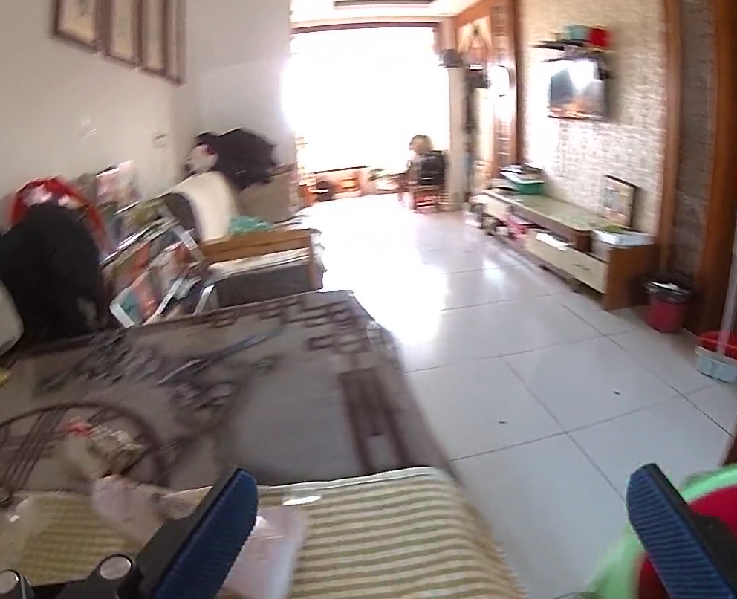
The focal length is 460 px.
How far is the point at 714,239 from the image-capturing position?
1.726m

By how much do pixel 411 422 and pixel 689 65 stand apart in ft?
7.848

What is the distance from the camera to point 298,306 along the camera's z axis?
722mm

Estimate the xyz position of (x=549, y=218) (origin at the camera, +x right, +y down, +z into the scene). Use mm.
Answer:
(1178, -558, 2836)

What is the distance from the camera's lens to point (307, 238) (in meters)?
2.141

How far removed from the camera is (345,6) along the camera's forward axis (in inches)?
158.22

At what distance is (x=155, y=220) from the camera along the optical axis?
1.795 meters

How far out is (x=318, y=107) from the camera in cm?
474.9

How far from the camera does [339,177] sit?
5168 mm

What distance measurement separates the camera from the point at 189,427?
44.7 centimetres

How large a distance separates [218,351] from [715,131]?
7.316 feet

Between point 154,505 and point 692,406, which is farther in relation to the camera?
point 692,406

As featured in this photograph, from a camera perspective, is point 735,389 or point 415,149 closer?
point 735,389

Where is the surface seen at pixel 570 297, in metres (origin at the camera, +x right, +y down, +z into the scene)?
(1.179, -0.025, 2.501)

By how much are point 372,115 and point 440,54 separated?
1044 millimetres

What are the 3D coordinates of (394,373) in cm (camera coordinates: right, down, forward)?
(2.9, 8.3, 51.5)

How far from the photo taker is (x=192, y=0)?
2.714m

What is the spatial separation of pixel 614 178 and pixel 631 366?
1.422 meters

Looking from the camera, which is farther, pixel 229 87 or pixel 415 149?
pixel 415 149

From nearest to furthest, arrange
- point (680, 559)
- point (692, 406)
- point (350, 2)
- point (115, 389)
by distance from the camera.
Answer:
1. point (680, 559)
2. point (115, 389)
3. point (692, 406)
4. point (350, 2)

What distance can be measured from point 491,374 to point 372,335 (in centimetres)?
137.3

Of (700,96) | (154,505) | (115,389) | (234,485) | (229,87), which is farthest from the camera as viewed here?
(229,87)

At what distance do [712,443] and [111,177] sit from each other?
2386 millimetres
